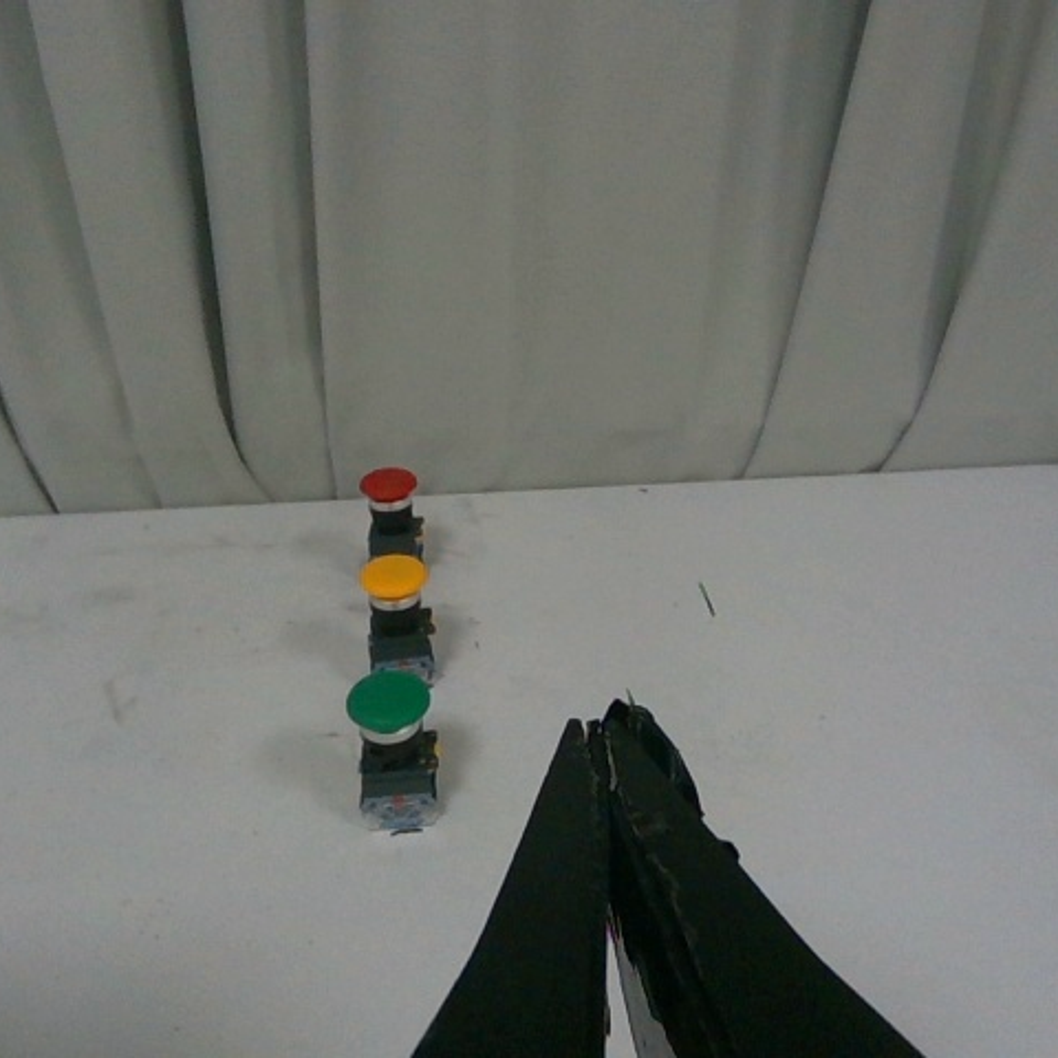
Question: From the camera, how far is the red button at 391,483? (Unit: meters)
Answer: That's 0.583 meters.

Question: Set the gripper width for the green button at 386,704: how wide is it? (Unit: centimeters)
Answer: Approximately 3.8 centimeters.

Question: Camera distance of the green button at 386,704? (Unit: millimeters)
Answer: 407 millimeters or so.

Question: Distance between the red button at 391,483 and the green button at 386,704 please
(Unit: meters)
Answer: Just about 0.210 meters.

